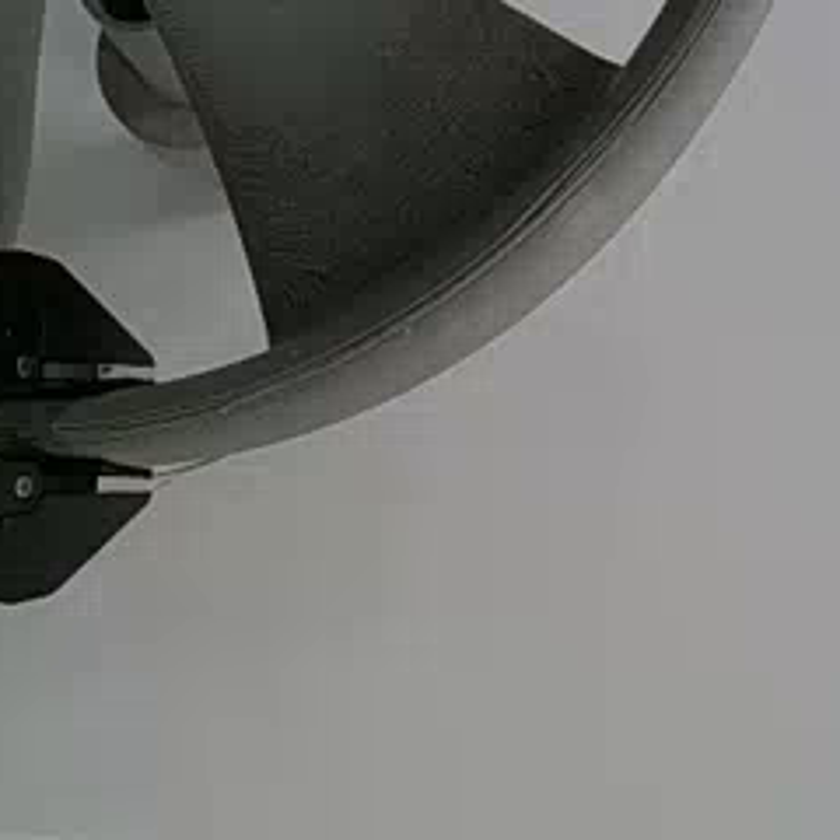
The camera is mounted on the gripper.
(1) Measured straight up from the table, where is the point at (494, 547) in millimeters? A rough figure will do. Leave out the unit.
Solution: 0
